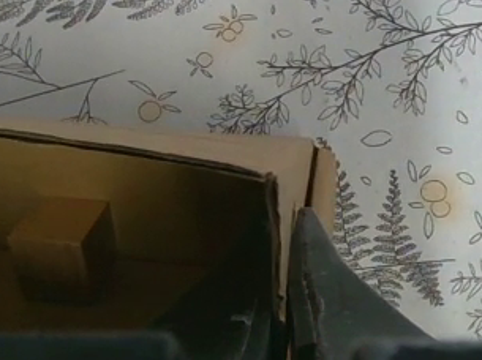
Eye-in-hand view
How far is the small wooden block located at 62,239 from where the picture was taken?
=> 8.4 in
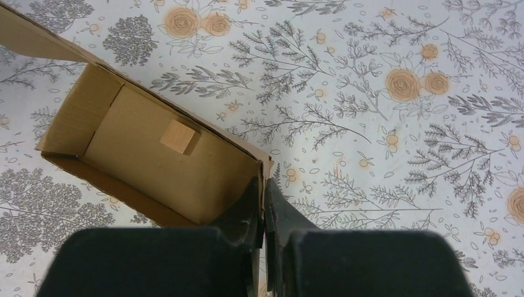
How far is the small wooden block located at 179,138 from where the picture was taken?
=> 9.7 in
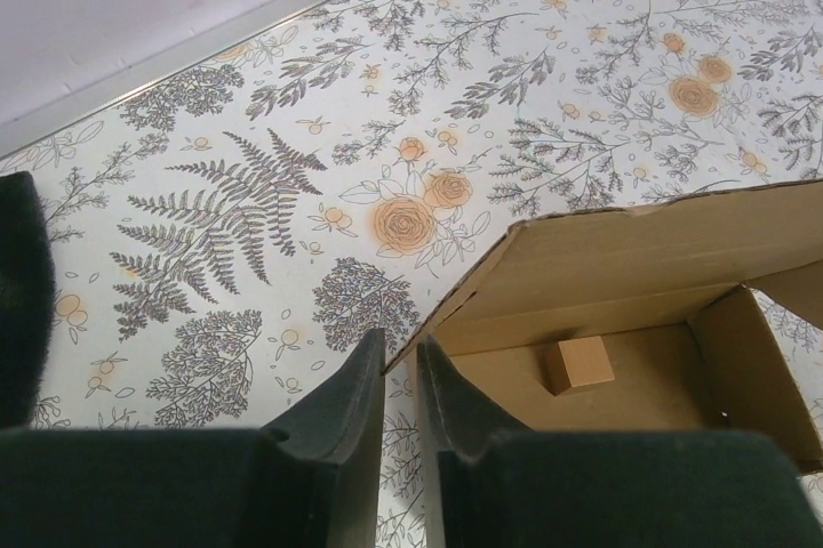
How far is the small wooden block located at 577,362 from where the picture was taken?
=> 10.2 in
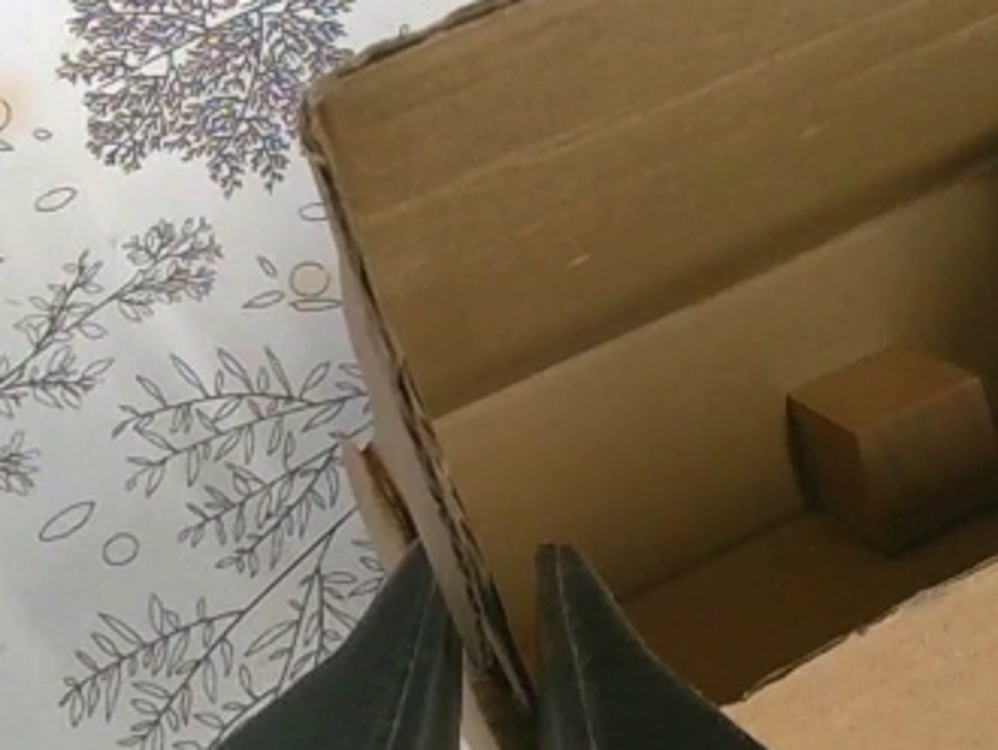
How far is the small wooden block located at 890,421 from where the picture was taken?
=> 8.6 in
